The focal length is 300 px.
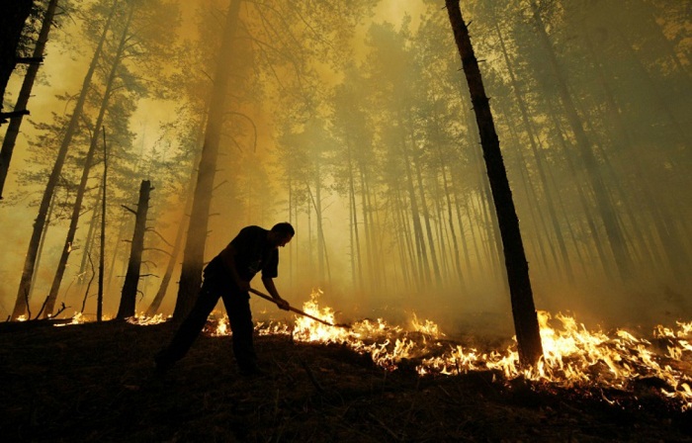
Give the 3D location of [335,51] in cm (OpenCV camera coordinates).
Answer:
(-35, -573, 999)

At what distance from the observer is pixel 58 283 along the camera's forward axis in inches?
456

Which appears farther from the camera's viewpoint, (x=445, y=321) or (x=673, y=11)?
(x=673, y=11)

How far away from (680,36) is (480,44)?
11284 millimetres

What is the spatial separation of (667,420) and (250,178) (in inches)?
1094

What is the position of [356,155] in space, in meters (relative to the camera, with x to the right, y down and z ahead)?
(0.87, -5.50, 24.70)

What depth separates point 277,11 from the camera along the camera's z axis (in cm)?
934

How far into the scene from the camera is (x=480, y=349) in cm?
574

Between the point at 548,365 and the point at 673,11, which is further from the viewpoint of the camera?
the point at 673,11

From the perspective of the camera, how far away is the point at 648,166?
58.1 feet

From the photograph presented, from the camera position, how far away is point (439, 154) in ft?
70.5

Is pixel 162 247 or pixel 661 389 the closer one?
pixel 661 389

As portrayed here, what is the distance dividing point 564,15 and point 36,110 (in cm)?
3579

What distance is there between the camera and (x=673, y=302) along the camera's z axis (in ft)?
34.7

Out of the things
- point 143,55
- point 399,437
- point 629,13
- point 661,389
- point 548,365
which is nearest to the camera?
point 399,437

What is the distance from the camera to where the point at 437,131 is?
1969 centimetres

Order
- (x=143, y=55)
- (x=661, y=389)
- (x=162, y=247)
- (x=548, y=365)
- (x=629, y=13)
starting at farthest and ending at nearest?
(x=162, y=247) → (x=629, y=13) → (x=143, y=55) → (x=548, y=365) → (x=661, y=389)

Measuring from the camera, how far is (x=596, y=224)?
28016 millimetres

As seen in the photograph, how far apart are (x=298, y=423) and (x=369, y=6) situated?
11.6 meters

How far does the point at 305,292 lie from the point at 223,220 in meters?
8.93

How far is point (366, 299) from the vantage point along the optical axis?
22578 mm

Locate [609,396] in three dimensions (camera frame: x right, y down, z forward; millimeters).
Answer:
(3044, 2016, 3414)

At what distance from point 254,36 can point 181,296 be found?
870 centimetres
